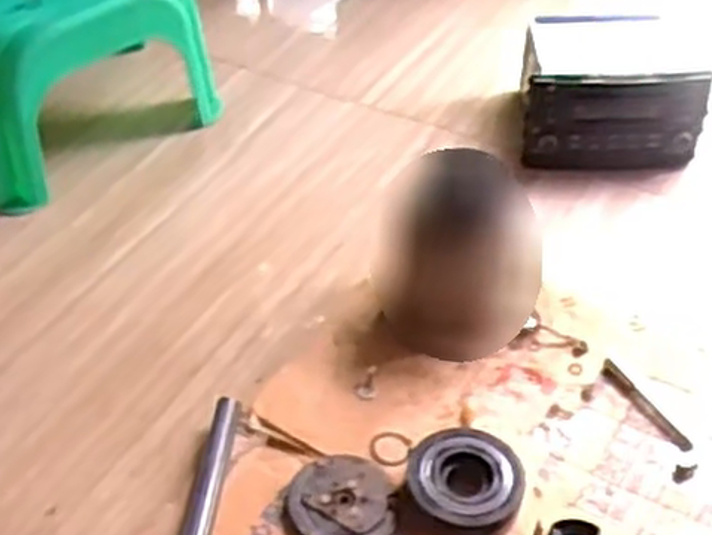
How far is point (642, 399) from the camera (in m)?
0.961
